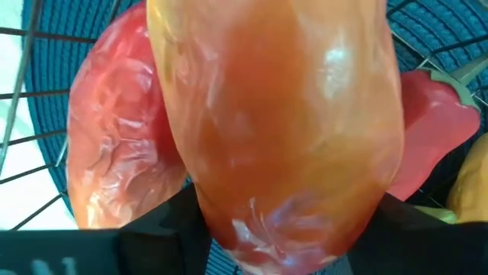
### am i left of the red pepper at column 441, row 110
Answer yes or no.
Yes

